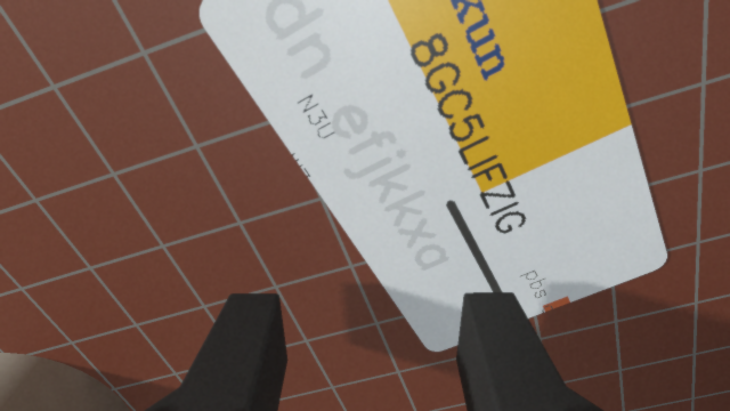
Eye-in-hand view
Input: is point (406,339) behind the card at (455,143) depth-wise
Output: Yes
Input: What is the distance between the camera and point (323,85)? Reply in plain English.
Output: Seen from the camera, point (323,85) lies at a depth of 7.6 cm.
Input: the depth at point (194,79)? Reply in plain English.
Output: In this image, the depth of point (194,79) is roughly 7.7 cm.
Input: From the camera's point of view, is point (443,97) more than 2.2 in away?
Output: Yes
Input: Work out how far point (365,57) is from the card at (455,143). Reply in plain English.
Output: From point (365,57) to the card at (455,143) it is 2.2 cm.
